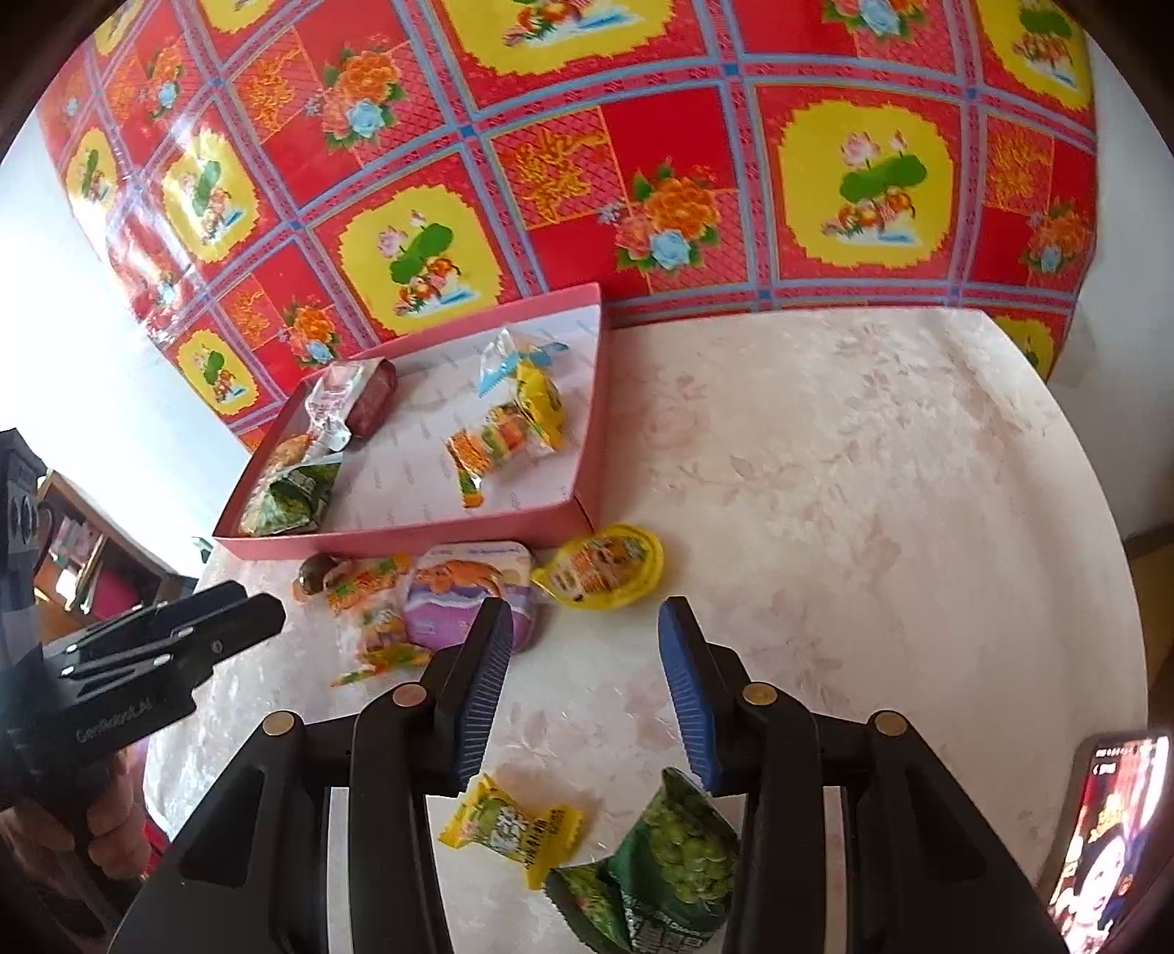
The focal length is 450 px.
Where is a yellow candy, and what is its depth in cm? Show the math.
Pixel: (613, 568)
Opposite edges: (546, 591), (662, 550)
Span in pixels = sqrt((662 - 546)^2 + (591 - 550)^2) = 123 px
Physical span: about 4.5 cm
Distance from the camera = focal length * physical span / span in pixels = 450 * 4.5 / 123 = 16.5 cm
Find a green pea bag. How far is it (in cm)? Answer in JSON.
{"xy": [674, 869], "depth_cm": 8.5}
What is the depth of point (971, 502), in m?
0.140
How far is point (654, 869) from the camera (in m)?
0.086
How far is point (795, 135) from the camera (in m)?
0.165
